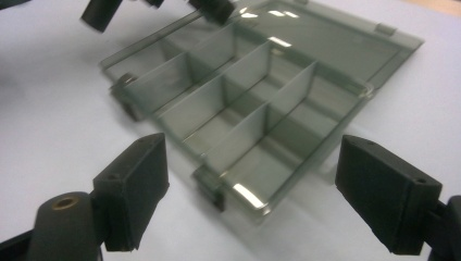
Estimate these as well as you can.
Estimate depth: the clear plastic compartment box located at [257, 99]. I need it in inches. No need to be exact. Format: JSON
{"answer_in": 7}
